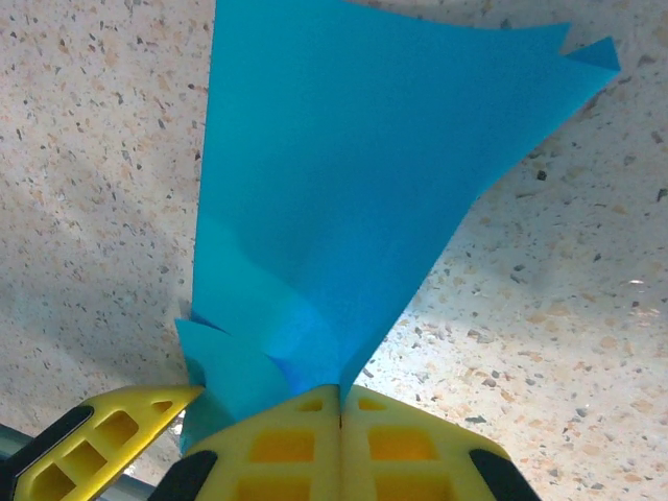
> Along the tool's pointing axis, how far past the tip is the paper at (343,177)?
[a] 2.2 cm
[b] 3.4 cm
b
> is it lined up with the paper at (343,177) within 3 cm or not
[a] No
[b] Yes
a
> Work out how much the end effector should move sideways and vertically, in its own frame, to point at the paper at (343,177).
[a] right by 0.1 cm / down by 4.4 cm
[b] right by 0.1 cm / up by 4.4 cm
b
